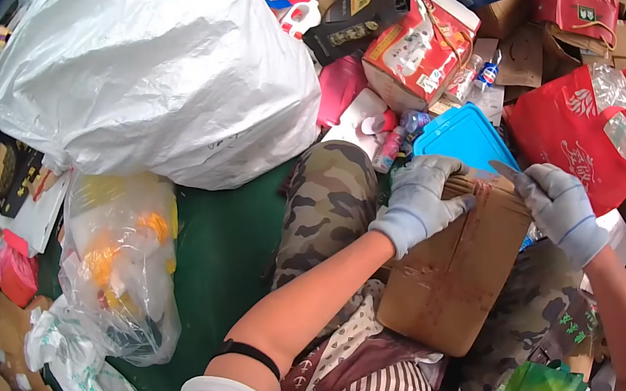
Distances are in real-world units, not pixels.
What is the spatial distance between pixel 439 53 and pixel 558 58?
50.6 centimetres

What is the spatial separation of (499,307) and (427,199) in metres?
0.249

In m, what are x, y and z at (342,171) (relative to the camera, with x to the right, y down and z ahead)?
(0.040, -0.033, 0.406)

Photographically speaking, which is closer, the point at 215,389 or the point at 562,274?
the point at 215,389

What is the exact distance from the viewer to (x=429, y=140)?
2.292 feet

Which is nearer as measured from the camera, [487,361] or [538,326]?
[538,326]

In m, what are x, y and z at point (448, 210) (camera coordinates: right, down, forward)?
(0.164, 0.020, 0.338)

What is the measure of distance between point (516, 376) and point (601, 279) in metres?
0.473

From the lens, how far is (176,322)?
66.0cm

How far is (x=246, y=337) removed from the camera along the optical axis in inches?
11.71

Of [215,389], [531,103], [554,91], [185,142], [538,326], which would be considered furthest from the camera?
[531,103]

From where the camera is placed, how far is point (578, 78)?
21.36 inches

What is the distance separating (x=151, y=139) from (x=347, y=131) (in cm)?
58.5

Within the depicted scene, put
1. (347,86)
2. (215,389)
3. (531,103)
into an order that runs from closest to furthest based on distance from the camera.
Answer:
(215,389), (531,103), (347,86)

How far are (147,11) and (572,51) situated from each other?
3.662ft

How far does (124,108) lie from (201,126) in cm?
15.0

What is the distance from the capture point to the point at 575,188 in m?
0.225

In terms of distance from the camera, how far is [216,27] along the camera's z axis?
1.290 ft

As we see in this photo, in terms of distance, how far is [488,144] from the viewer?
703 mm

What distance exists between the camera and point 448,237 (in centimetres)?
39.0

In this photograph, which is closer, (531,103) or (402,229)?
(402,229)

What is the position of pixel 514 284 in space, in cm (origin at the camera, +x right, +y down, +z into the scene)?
(31.9, 15.7, 39.3)

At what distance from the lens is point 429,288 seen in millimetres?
412
